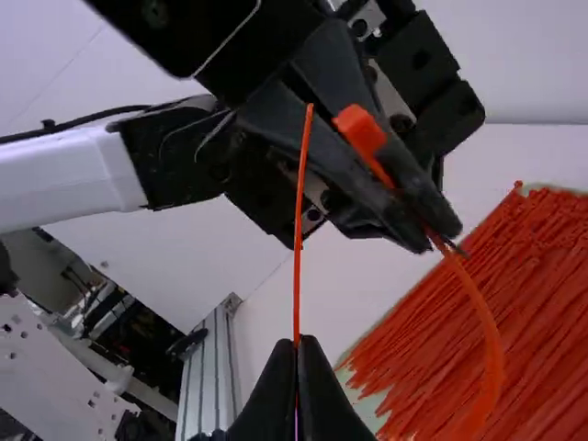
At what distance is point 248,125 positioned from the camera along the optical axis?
11.7 centimetres

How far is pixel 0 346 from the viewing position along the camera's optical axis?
0.29 metres

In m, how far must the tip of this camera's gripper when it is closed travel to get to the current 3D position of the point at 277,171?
0.08

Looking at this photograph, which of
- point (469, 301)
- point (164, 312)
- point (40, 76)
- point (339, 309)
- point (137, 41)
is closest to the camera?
point (137, 41)

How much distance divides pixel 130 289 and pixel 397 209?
2.809 feet

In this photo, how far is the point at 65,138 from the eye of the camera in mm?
221

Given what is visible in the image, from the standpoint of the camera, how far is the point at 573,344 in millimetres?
306

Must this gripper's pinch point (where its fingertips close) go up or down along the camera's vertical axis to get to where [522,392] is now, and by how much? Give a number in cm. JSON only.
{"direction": "down", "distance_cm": 11.2}

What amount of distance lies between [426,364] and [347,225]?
13.10 inches

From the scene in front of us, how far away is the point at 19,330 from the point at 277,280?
556mm

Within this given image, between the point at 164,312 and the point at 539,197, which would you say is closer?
the point at 539,197

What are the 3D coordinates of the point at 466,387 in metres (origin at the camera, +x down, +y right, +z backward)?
(0.158, 0.167, -0.348)

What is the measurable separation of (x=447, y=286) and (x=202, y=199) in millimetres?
352

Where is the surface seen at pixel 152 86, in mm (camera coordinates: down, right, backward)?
(-276, -284, -715)

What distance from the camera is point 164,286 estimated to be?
2.721 feet

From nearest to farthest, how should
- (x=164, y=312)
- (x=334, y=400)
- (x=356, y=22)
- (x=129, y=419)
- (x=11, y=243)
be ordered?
(x=334, y=400), (x=356, y=22), (x=129, y=419), (x=164, y=312), (x=11, y=243)

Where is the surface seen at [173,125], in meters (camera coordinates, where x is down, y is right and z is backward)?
(-0.057, -0.070, -0.207)

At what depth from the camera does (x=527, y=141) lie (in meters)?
0.55

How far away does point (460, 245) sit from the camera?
47.6 cm

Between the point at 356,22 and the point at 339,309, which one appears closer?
the point at 356,22

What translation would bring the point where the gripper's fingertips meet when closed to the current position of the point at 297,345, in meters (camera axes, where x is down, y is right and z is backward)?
(-0.006, 0.000, 0.009)

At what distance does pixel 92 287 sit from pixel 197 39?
6.277 ft

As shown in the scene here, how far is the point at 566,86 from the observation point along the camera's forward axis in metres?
0.50

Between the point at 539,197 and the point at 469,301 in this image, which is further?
the point at 539,197

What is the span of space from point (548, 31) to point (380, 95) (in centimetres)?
49.5

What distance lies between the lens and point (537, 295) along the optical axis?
358 millimetres

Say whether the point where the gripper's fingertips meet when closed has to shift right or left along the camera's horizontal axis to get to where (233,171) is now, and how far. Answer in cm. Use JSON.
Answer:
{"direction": "left", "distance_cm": 2.4}
